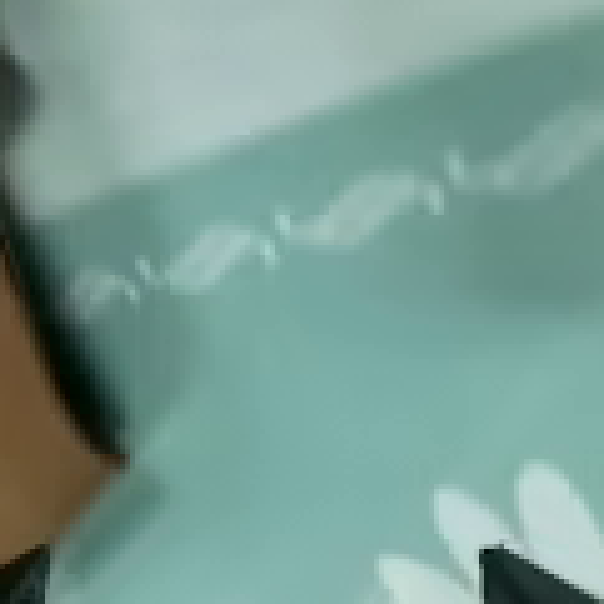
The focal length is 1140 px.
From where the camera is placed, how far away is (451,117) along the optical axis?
197 millimetres

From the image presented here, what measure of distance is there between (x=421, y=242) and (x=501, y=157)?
0.022 metres

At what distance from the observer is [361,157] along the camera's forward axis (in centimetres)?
20.8

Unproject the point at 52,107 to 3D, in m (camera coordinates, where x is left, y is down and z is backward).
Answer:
(0.052, -0.040, -0.237)

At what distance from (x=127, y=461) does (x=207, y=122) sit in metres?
0.089

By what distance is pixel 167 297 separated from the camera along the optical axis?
243 millimetres

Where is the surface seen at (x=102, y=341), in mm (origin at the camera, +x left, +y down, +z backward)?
(45, 9, -257)

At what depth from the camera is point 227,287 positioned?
23.4 cm

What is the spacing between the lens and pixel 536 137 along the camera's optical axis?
0.192 metres

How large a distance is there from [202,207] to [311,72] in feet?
0.123

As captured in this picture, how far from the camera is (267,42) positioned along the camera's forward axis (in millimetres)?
210

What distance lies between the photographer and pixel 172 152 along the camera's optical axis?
0.231 m

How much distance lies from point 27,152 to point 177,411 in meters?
0.065

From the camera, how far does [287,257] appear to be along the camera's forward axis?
0.224 metres

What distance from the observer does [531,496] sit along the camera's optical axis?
22.0 centimetres

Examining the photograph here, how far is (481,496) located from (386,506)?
22mm

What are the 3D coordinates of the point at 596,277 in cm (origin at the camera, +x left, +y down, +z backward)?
(-5.0, -0.4, -19.6)

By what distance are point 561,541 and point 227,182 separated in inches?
3.75
